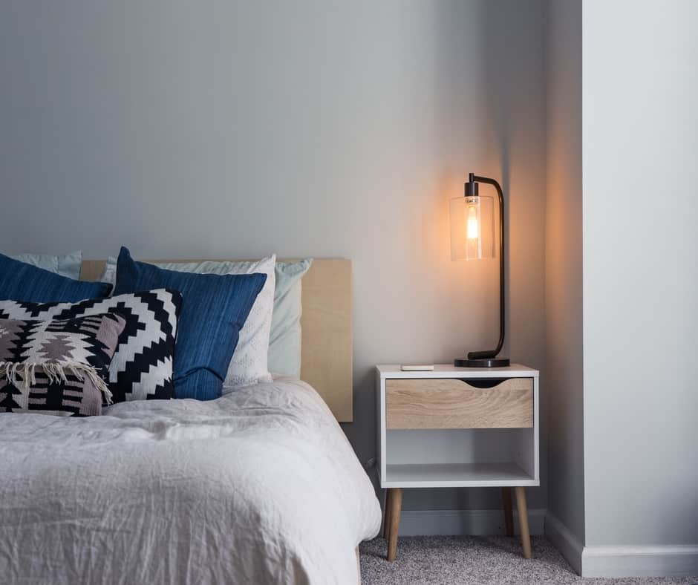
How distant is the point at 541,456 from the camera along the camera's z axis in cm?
251

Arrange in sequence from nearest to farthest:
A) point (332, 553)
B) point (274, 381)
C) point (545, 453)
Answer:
point (332, 553)
point (274, 381)
point (545, 453)

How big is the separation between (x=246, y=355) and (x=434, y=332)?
791 millimetres

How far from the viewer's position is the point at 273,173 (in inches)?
100

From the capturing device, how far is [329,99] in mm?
2547

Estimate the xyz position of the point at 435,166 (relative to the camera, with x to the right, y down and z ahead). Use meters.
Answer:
(0.33, -0.48, 2.55)

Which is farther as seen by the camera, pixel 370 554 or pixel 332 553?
pixel 370 554

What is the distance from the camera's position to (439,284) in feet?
8.38

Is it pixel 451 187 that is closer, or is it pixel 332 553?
pixel 332 553

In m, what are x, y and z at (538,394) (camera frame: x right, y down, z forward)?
(0.65, 0.35, 2.31)

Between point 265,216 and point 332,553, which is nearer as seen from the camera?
point 332,553

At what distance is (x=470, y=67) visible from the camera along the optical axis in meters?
2.56

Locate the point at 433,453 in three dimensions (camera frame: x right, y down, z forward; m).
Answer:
(0.31, 0.60, 2.53)

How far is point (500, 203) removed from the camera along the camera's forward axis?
2438mm

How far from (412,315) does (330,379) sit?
393mm

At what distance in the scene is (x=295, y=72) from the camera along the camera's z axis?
8.35ft

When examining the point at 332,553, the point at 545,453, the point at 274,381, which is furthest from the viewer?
the point at 545,453

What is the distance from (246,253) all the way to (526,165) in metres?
1.11

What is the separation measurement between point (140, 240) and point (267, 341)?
0.72 metres

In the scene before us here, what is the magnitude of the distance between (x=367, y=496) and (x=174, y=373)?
0.66 meters

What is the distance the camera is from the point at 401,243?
100 inches

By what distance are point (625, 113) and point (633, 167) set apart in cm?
17

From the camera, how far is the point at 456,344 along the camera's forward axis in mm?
2551
